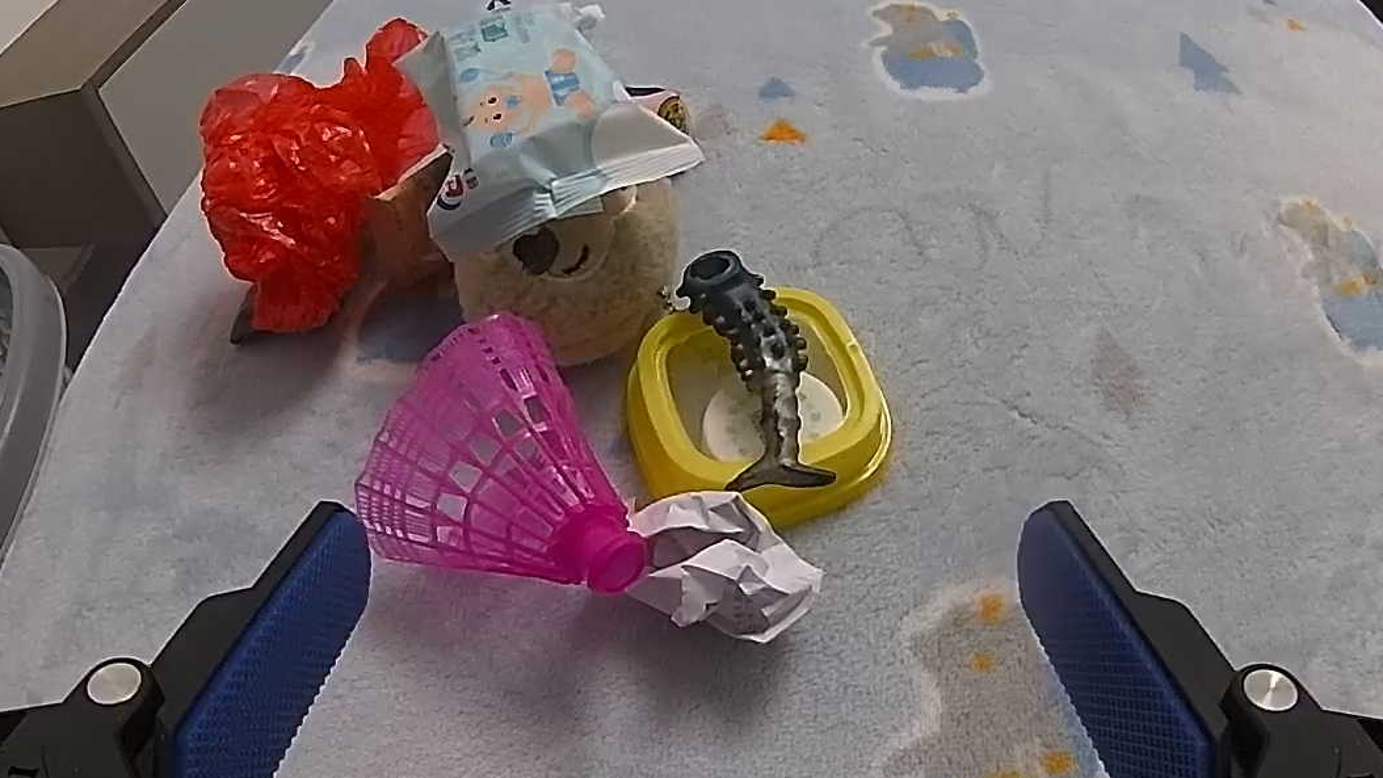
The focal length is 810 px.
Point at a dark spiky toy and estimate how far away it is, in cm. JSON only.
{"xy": [757, 352], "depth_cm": 20.8}
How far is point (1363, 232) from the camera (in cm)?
25.6
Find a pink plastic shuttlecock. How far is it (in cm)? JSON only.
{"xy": [487, 462], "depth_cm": 17.3}
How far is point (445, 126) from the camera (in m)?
0.231
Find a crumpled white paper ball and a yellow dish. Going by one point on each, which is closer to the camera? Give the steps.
Crumpled white paper ball: pixel (722, 579), depth ≈ 16.3 cm
Yellow dish: pixel (757, 416), depth ≈ 21.4 cm
Compare the depths: 16.3 < 21.4
Closer to the camera: crumpled white paper ball
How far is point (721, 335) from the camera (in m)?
0.219
